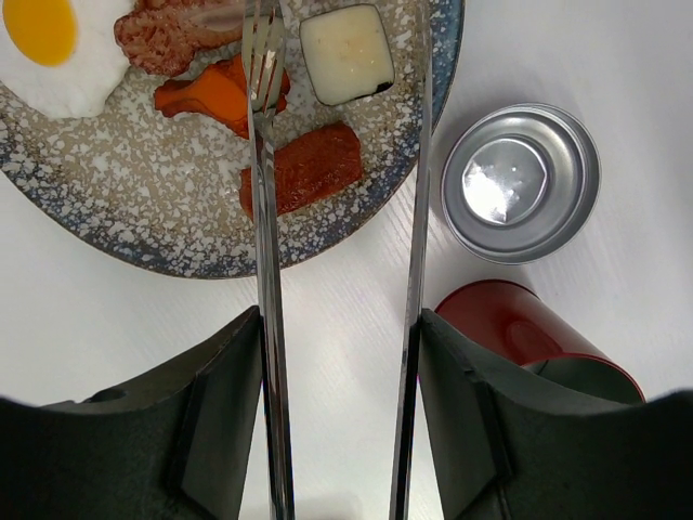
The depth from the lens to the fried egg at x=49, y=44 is 20.9cm.
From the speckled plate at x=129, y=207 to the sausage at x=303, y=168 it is 11.1cm.
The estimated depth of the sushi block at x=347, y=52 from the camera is 20.7cm.
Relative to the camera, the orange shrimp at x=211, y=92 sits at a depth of 20.9cm.
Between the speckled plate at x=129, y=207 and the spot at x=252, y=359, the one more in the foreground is the spot at x=252, y=359.
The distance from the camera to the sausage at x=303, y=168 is 22.8cm.
